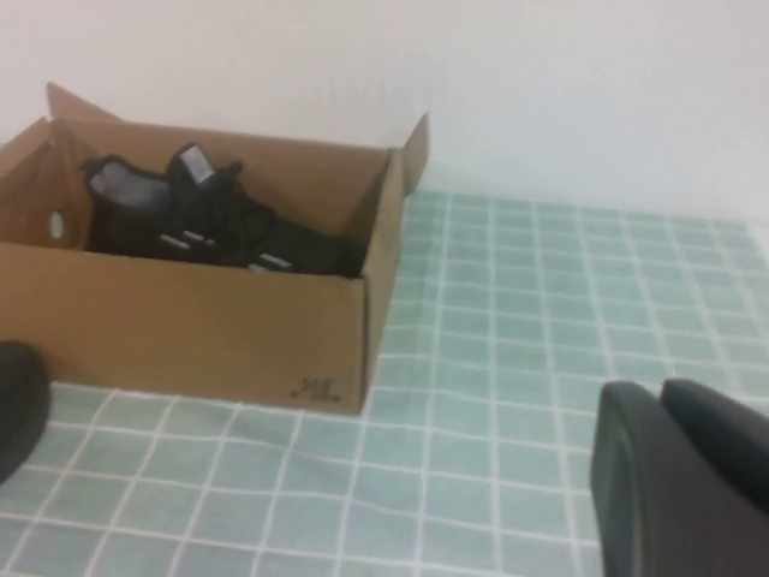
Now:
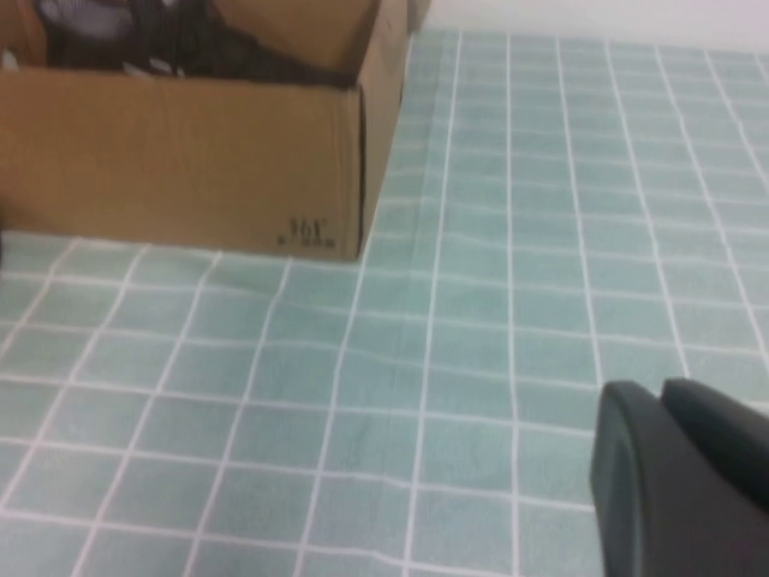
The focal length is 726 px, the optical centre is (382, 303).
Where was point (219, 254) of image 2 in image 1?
[239, 405]
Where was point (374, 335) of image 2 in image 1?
[375, 486]
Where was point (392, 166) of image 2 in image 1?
[390, 322]
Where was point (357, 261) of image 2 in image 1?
[360, 413]
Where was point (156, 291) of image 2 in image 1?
[184, 441]
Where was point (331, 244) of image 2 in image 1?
[337, 399]
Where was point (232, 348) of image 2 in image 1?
[251, 497]
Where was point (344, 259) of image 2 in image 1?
[348, 411]
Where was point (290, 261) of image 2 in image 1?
[301, 413]
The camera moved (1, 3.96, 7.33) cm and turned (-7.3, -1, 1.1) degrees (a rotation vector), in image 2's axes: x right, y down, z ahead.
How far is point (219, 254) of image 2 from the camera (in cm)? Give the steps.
Same point in image 1: (239, 405)
Lens distortion: small
Without the rotation = (239, 405) rotated by (7.3, 1, -1.1) degrees = (255, 314)
Disparity in y = 314 - 254 = 60 px
Pixels from centre = 314 - 303 = 11 px
Depth = (focal length × move down - pixels from centre × move ahead) / disparity = (726 × 3.96 - 11 × 7.33) / 60 = (2874.96 - 80.63) / 60 = 2794.33 / 60 = 46.6 cm
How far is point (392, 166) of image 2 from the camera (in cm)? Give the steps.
Same point in image 1: (390, 322)
Lens distortion: small
Without the rotation = (390, 322) rotated by (7.3, 1, -1.1) degrees = (402, 229)
Disparity in y = 229 - 166 = 63 px
Pixels from centre = 229 - 303 = -74 px
Depth = (focal length × move down - pixels from centre × move ahead) / disparity = (726 × 3.96 - (-74) × 7.33) / 63 = (2874.96 - (-542.42)) / 63 = 3417.38 / 63 = 54.2 cm
